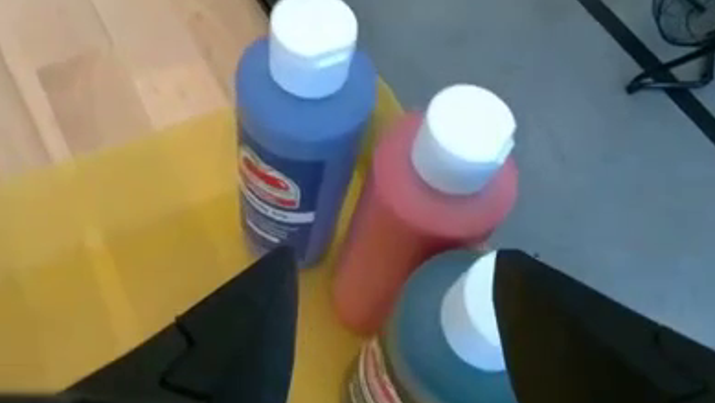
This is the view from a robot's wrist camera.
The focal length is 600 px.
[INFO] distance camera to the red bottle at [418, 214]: 7 in
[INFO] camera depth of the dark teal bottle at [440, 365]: 7 in
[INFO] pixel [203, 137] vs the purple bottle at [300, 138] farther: pixel [203, 137]
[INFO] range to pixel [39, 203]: 10 in
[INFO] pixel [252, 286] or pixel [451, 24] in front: pixel [252, 286]
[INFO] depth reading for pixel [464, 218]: 7 in
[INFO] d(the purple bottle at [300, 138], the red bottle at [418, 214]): 2 in
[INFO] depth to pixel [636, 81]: 61 in
